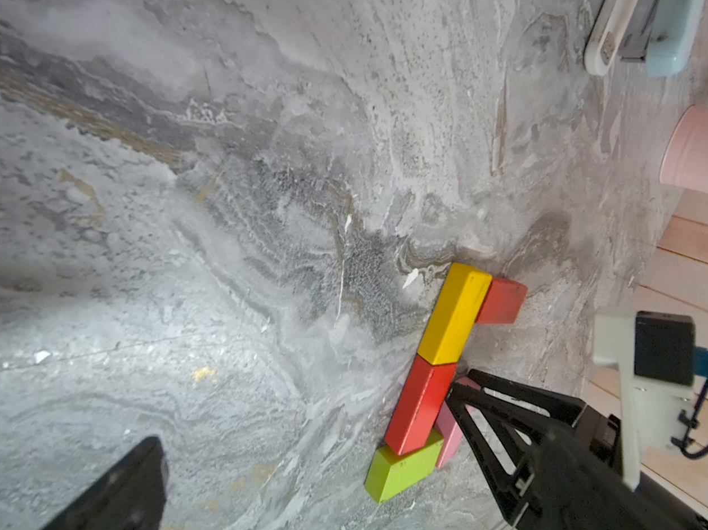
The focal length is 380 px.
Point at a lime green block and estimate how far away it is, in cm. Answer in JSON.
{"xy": [394, 472], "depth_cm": 24.2}
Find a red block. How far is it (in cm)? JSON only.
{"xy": [428, 383], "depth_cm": 23.2}
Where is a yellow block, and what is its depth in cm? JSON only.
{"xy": [466, 285], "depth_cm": 22.2}
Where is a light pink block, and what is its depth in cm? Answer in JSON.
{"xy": [447, 426], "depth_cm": 27.8}
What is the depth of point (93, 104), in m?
0.10
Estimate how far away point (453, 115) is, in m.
0.18
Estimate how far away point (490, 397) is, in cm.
25.8
